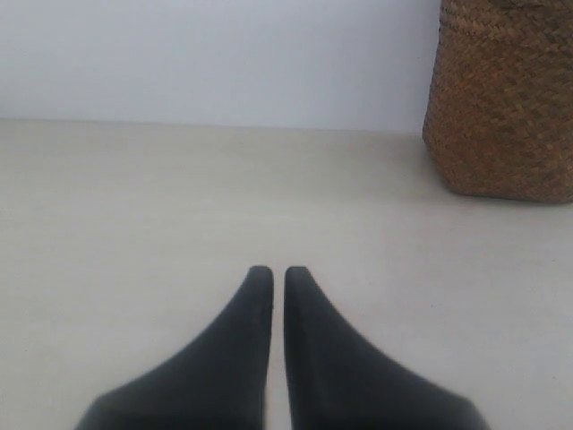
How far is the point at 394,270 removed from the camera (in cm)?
41.2

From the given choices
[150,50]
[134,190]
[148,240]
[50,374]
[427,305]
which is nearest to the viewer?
[50,374]

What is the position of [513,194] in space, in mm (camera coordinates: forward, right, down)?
(508, 261, 0)

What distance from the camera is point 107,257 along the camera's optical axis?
0.42m

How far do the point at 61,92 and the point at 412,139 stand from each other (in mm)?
548

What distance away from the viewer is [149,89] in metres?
0.69

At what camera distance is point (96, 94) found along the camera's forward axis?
69.2 cm

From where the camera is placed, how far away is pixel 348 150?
2.095ft

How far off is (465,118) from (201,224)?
0.31 metres

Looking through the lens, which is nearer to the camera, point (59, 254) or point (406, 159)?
point (59, 254)

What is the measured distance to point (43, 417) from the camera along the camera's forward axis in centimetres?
28.6

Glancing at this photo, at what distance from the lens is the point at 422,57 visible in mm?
639

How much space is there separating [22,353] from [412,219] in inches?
14.96

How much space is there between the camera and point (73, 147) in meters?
0.63

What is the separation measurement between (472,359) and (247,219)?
25.4cm

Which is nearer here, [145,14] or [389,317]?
[389,317]

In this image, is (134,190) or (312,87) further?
(312,87)

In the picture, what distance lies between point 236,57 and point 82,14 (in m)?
0.22

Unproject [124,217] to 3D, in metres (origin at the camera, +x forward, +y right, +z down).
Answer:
(0.480, -0.174, 0.024)

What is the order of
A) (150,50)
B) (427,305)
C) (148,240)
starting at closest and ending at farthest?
(427,305), (148,240), (150,50)

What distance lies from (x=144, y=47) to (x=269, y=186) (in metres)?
0.30

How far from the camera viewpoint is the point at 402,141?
0.67 metres

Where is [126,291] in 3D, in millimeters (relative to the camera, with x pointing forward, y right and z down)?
(383, -136, 83)
